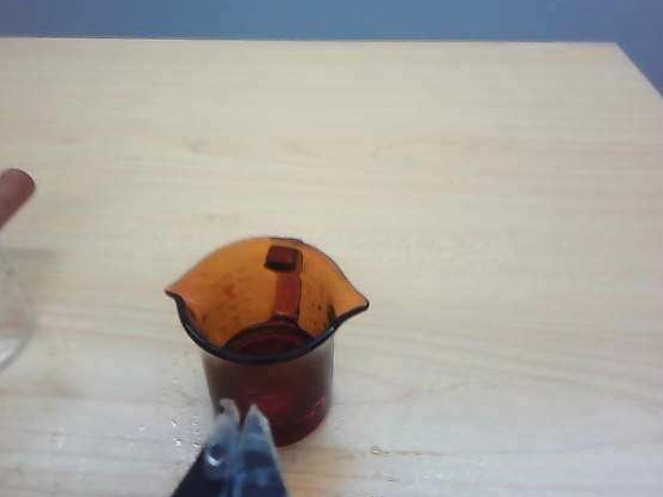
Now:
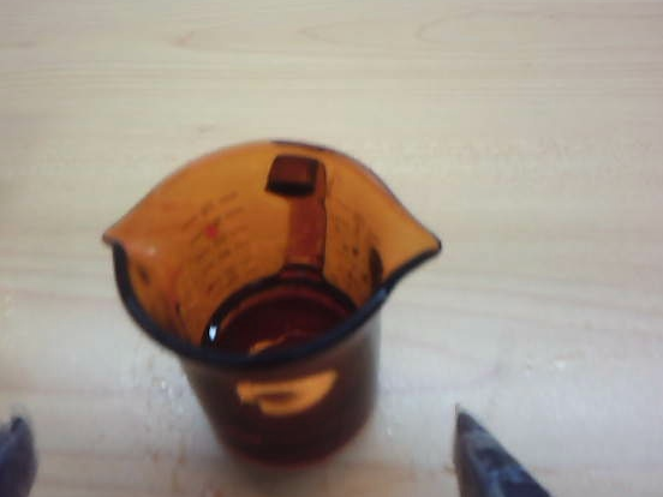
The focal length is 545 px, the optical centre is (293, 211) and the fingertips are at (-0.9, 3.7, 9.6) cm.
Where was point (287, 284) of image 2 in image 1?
[273, 329]
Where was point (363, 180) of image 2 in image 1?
[325, 263]
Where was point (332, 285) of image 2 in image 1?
[303, 329]
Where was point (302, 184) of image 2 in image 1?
[287, 264]
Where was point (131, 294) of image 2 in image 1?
[187, 322]
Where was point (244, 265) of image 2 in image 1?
[246, 314]
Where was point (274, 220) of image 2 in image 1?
[268, 286]
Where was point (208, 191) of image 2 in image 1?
[228, 265]
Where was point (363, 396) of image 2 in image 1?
[320, 401]
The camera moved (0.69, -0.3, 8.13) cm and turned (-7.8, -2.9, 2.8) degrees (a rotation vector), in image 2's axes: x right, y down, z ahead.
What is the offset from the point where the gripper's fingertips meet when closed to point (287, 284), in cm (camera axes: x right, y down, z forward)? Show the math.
Match in image 1: (273, 329)
Lens distortion: small
With the camera's turn undone = (273, 329) rotated by (7.8, 2.9, -2.8) degrees = (305, 253)
Disparity in y = 253 - 284 = -31 px
Pixels from centre = 253 - 211 = 42 px
Depth = (focal length * move down - pixels from centre * move ahead) / disparity = (545 * (-0.3) - 42 * 8.13) / (-31) = (-163.5 - 341.46) / (-31) = -504.96 / (-31) = 16.3 cm
Right of the camera = (x - centre x) * depth / focal length = (287 - 293) * 16.3 / 545 = -0.2 cm
Down from the camera = (y - centre y) * depth / focal length = (284 - 211) * 16.3 / 545 = 2.2 cm
From the fingertips = (right, down, depth) - fingertips = (-0.2, 2.2, 16.3) - (-0.9, 3.7, 9.6) = (0.7, -1.5, 6.7) cm
Between the fingers? no
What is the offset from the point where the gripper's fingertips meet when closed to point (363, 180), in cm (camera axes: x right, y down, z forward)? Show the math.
Match in image 1: (325, 263)
Lens distortion: small, but the parallax is too slight for a reliable depth
Depth by eye: about 12.7 cm
Right of the camera = (x - centre x) * depth / focal length = (363 - 293) * 12.7 / 545 = 1.6 cm
Down from the camera = (y - centre y) * depth / focal length = (180 - 211) * 12.7 / 545 = -0.7 cm
From the fingertips = (right, down, depth) - fingertips = (1.6, -0.7, 12.7) - (-0.9, 3.7, 9.6) = (2.5, -4.4, 3.1) cm
Between the fingers? no
